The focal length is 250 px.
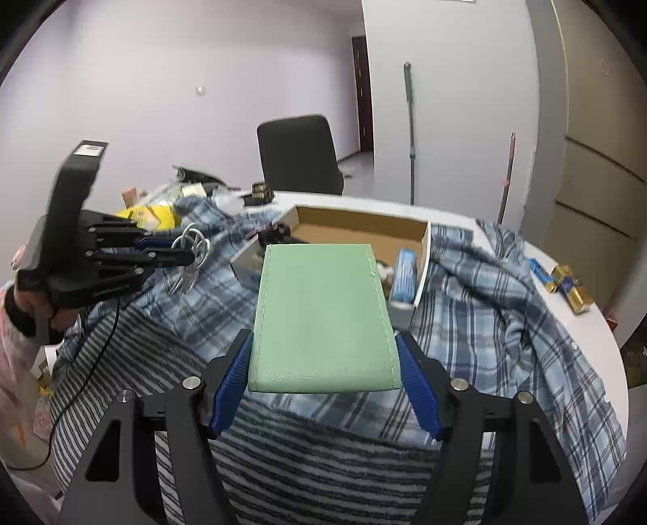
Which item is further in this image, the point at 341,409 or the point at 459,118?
the point at 459,118

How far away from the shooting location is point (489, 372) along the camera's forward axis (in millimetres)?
195

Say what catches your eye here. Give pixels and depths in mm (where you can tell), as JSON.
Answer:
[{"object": "green pouch", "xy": [323, 319], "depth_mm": 122}, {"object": "cable", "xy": [189, 274]}, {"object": "plaid cloth", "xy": [485, 307], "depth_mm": 255}, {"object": "box", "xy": [422, 258]}, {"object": "white table", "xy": [586, 323]}, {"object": "striped towel", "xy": [323, 464], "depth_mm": 127}]

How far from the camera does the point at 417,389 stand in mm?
82

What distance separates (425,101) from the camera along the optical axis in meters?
1.019

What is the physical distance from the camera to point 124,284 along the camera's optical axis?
0.473ft

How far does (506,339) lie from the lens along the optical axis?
202mm

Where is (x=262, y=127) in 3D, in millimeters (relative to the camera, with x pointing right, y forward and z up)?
(-280, 1005, 666)

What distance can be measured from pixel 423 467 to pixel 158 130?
2003mm

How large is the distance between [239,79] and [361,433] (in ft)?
8.037

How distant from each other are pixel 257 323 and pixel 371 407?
0.142m

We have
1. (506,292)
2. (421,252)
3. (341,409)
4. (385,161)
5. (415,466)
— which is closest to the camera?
(415,466)

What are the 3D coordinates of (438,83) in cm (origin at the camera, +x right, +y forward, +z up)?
(60.6, 91.3, 97.1)

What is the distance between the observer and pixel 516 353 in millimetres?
188

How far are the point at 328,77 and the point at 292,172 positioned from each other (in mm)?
2547

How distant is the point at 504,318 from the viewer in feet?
0.743

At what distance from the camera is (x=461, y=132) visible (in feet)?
3.325

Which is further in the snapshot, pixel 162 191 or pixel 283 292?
pixel 162 191
